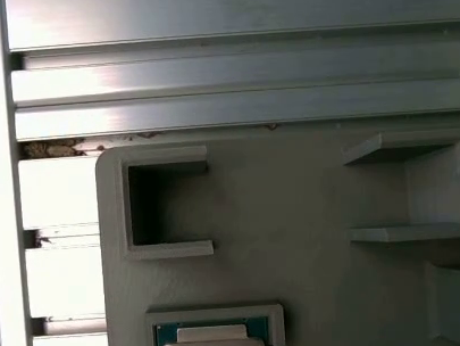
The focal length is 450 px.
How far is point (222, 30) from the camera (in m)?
0.200
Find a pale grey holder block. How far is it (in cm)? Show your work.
Position in the image: (434, 159)
Edge pixels: (406, 132), (414, 240)
Size in the image = sqrt((414 - 406)^2 + (240 - 132)^2) = 108 px
Actual size: about 3.8 cm
Depth = focal length * actual size / size in the image = 450 * 3.8 / 108 = 15.8 cm
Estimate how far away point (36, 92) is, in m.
0.202
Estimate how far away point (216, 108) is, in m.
0.202
